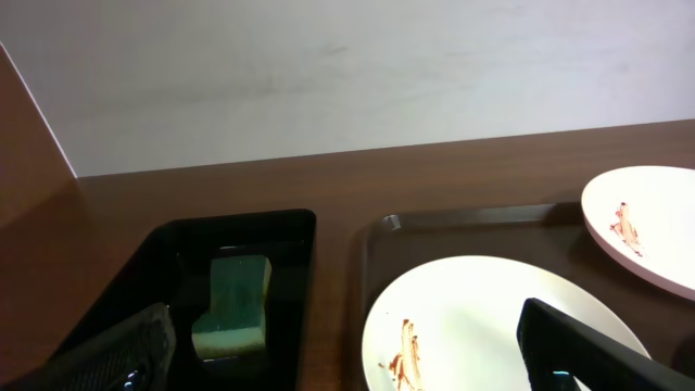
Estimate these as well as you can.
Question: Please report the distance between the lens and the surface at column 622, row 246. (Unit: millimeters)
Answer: ~321 mm.

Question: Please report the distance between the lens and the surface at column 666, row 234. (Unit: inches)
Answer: ~13.4 in.

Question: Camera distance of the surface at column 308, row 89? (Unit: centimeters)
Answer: ~57.9 cm.

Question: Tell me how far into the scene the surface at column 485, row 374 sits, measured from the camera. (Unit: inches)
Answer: ~9.9 in.

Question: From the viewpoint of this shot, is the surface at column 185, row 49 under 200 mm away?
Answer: Nope.

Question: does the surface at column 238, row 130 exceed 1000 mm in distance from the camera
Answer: Nope.

